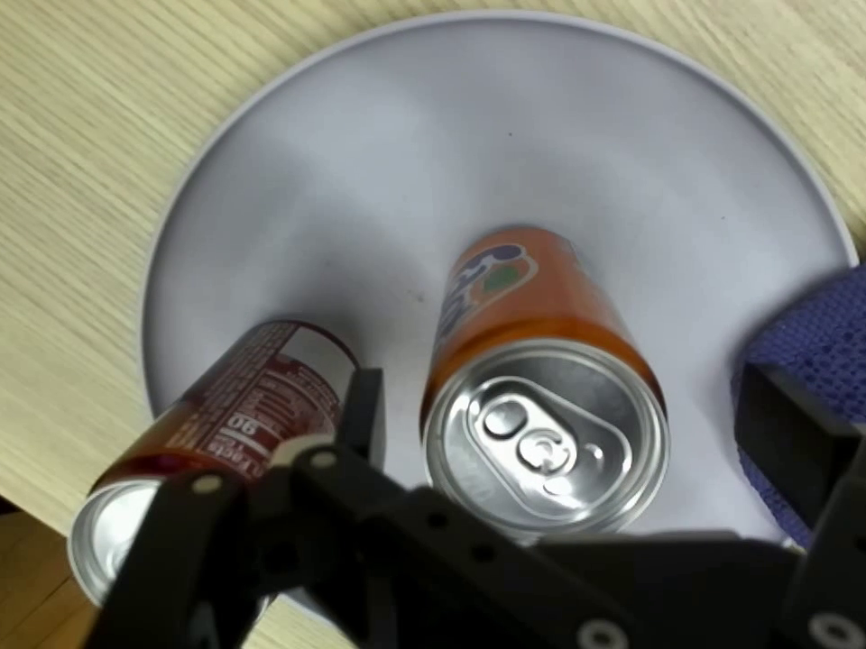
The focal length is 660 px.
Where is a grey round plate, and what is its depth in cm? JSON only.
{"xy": [470, 123], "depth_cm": 22.1}
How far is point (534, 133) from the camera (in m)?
0.22
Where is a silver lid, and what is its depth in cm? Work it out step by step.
Pixel: (546, 429)
Endpoints: (425, 447), (666, 427)
Size in pixels = √((666 - 425)² + (447 - 427)²) = 242 px
True size ≈ 5.3 cm
Depth = focal length · true size / size in pixels = 660 · 5.3 / 242 = 14.5 cm
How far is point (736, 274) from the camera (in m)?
0.23
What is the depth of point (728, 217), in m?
0.22
